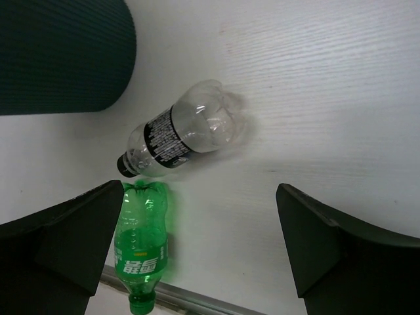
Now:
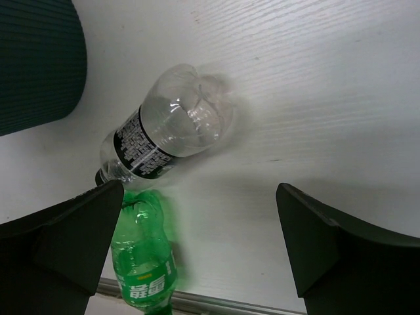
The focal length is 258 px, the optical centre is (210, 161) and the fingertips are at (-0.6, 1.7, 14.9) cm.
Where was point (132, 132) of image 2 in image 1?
[161, 123]
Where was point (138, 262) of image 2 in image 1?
[138, 240]
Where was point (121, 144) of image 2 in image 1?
[149, 133]
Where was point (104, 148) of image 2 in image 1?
[133, 135]
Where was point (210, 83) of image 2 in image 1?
[231, 98]
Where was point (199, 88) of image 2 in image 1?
[221, 99]
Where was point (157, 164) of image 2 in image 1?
[176, 154]
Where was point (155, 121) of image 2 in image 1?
[182, 118]
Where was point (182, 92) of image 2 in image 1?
[208, 99]
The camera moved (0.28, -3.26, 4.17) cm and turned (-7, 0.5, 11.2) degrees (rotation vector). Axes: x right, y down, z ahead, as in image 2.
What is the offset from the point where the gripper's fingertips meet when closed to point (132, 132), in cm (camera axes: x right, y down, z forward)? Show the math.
In image 1: (161, 123)
Lens distortion: small
With the camera's turn undone = (161, 123) rotated by (7, -0.5, -11.2) degrees = (148, 101)
Shift in y = 101 - 132 = -31 px
Pixels from centre = 101 - 161 = -60 px
Depth = (focal length * move down - pixels from centre * move ahead) / shift = (258 * (-3.26) - (-60) * 4.17) / (-31) = (-841.08 - (-250.2)) / (-31) = -590.88 / (-31) = 19.1 cm
Right of the camera = (x - centre x) * depth / focal length = (132 - 210) * 19.1 / 258 = -5.8 cm
Down from the camera = (y - centre y) * depth / focal length = (132 - 161) * 19.1 / 258 = -2.1 cm
From the fingertips = (right, down, depth) - fingertips = (-5.8, -2.1, 19.1) - (-0.6, 1.7, 14.9) = (-5.2, -3.8, 4.2) cm
Between the fingers? no
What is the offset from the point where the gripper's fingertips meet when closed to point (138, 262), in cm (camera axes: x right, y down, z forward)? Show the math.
In image 1: (138, 240)
Lens distortion: small
With the camera's turn undone = (138, 240) rotated by (7, -0.5, -11.2) degrees = (151, 219)
Shift in y = 219 - 262 = -43 px
Pixels from centre = 219 - 161 = 58 px
Depth = (focal length * move down - pixels from centre * move ahead) / shift = (258 * (-3.26) - 58 * 4.17) / (-43) = (-841.08 - 241.86) / (-43) = -1082.94 / (-43) = 25.2 cm
Right of the camera ~ -7.0 cm
Down from the camera ~ 10.0 cm
From the fingertips = (right, down, depth) - fingertips = (-7.0, 10.0, 25.2) - (-0.6, 1.7, 14.9) = (-6.4, 8.3, 10.3) cm
Between the fingers? no
